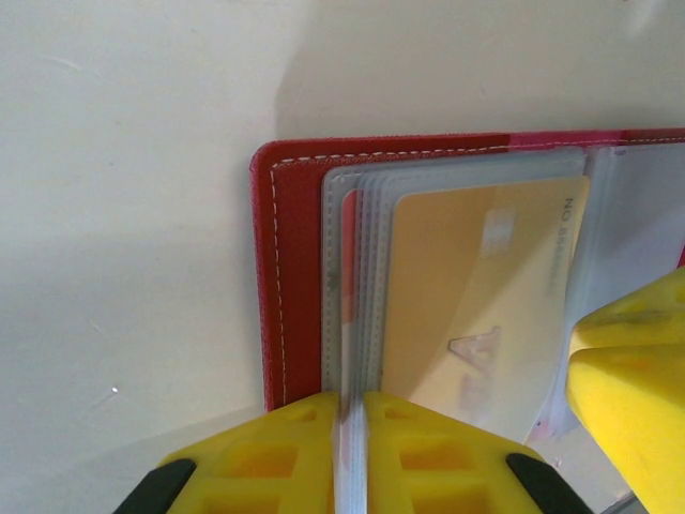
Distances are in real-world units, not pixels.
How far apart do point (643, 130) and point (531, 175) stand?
0.06 meters

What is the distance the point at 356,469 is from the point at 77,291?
2.72 inches

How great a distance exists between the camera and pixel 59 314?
0.216ft

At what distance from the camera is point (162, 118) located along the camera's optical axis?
0.211 ft

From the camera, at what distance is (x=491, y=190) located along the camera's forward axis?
85 millimetres

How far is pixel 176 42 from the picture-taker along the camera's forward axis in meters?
0.06

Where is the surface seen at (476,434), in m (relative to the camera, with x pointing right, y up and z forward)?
(0.022, -0.030, 0.070)

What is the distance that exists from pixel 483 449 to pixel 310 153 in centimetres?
5.6

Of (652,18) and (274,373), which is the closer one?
(274,373)

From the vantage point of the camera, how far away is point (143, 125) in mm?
63

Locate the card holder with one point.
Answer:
[289,268]

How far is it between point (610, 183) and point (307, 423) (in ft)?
0.32

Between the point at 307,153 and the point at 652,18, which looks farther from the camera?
the point at 652,18

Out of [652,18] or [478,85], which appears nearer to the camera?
[478,85]

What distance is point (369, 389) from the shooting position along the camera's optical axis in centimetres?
8.8

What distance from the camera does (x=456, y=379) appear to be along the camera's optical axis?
0.326 feet

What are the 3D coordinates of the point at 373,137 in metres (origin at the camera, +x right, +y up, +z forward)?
(0.006, 0.023, 0.081)

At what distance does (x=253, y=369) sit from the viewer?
0.09 metres
